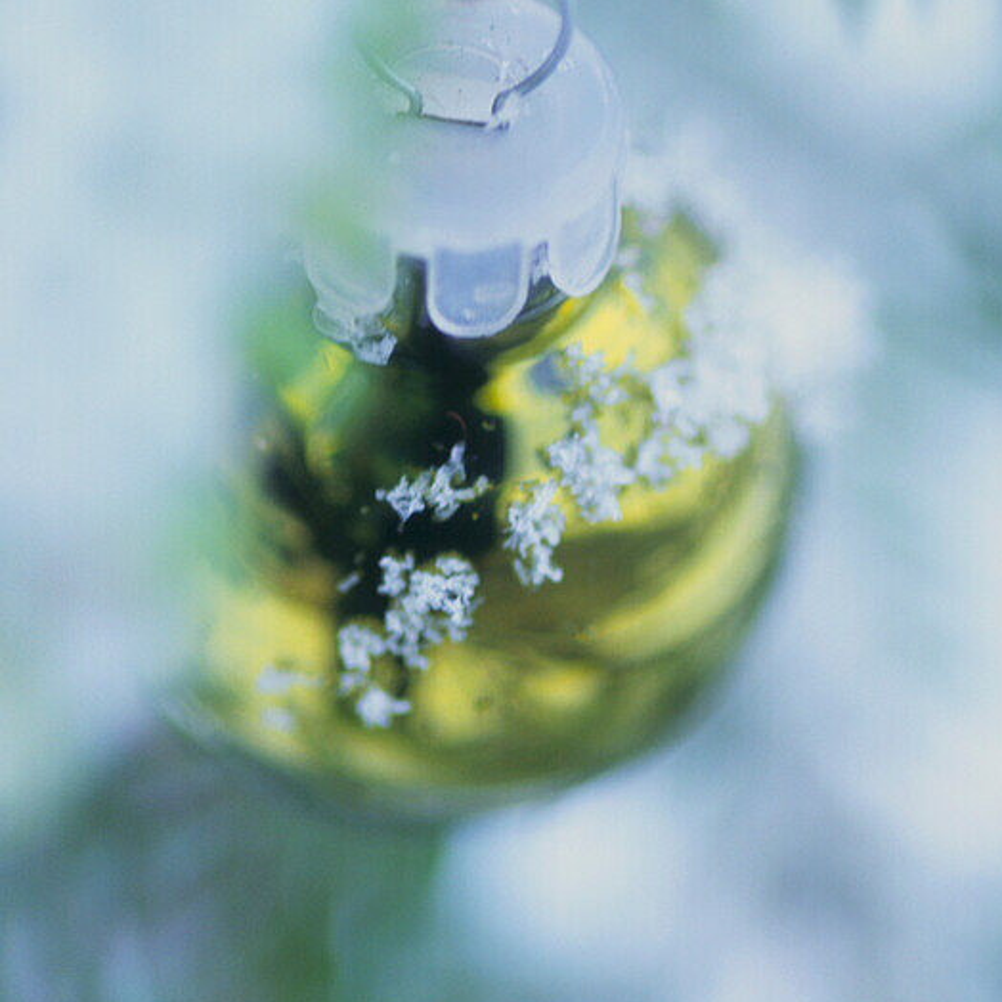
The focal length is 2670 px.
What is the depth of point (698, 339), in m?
0.231
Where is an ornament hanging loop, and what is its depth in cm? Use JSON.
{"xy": [526, 79], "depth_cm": 20.3}
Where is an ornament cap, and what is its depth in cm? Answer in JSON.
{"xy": [479, 169], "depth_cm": 20.2}
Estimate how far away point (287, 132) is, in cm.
17.5
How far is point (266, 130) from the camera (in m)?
0.175
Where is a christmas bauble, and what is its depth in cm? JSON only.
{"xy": [490, 456], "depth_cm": 21.5}
